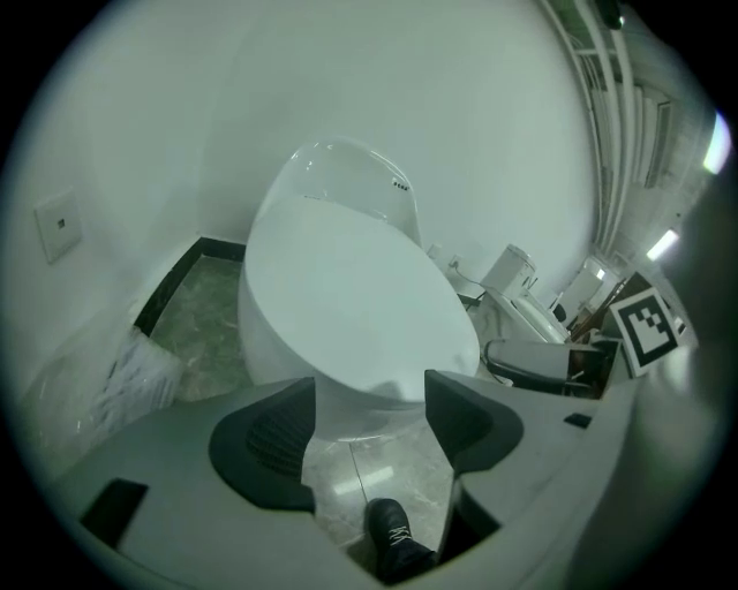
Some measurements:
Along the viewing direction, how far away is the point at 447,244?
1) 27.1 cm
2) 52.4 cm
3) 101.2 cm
3
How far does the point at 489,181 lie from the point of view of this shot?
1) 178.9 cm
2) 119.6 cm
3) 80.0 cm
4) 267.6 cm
3
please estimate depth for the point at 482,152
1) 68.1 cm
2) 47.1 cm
1
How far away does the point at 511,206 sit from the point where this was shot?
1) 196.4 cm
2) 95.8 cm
2
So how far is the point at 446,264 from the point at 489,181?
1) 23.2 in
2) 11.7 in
1
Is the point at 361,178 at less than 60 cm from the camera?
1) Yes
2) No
1
